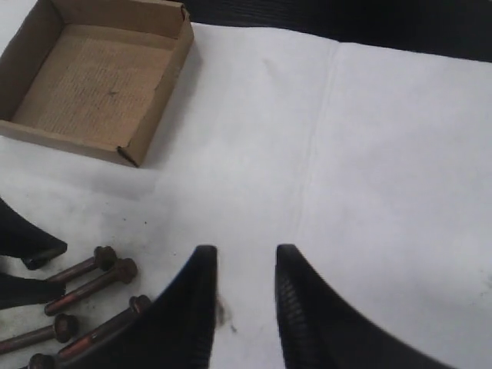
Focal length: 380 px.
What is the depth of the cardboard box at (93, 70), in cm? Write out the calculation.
Physical span ≈ 16.4 cm
Opposite edges: (5, 49), (172, 89)
Span in the image = √((172 − 5)² + (89 − 49)²) = 172 px
Distance from the camera = focal length × physical span ÷ span in the image = 380 × 16.4 ÷ 172 = 36.2 cm
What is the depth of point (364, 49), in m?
0.352
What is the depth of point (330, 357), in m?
0.062
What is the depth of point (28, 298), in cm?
22.2
